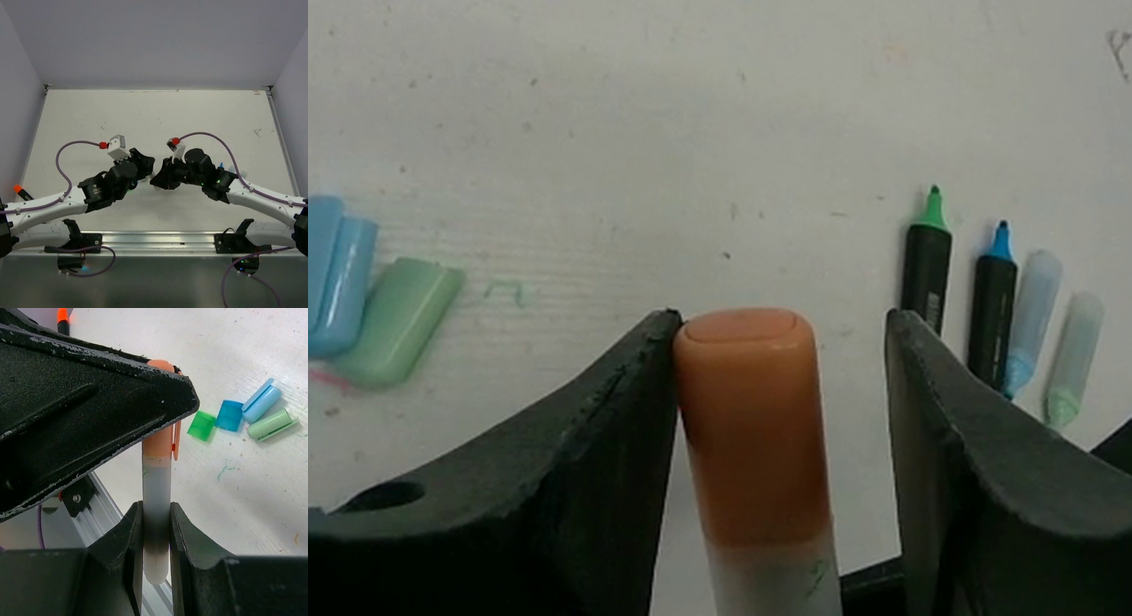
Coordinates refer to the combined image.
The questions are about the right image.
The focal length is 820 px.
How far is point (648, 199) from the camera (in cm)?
33.7
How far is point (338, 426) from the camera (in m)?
0.249
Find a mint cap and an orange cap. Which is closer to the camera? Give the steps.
Mint cap: pixel (399, 321), depth ~ 24.8 cm
Orange cap: pixel (751, 399), depth ~ 12.8 cm
Comparison: 12.8 < 24.8
Answer: orange cap
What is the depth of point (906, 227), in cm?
43.7
